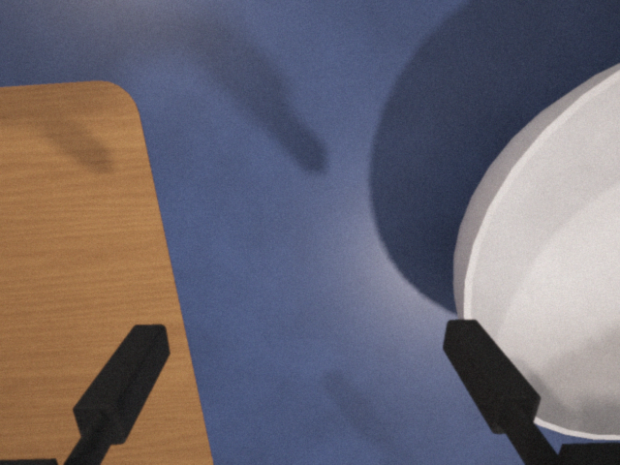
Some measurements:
Give the depth of the bowl at (553, 258) relative to the camera. Report lengths in metres. Reply in plain English. About 0.207 meters.
Give the depth of the surface at (478, 238) relative to the camera. Report lengths in metres. Reply in plain English. About 0.135 meters.
Give the depth of the surface at (454, 176) relative to the camera. Report lengths in metres. Reply in plain English. About 0.194 meters.
Give the depth of the surface at (503, 142) relative to the camera. Report lengths in metres. Reply in plain English. About 0.189 meters.
Give the depth of the surface at (122, 151) relative to the camera. Report lengths in metres. Reply in plain English. About 0.183 meters.
Give the depth of the surface at (85, 384) relative to the camera. Report lengths in metres. Reply in plain English. About 0.231 meters.
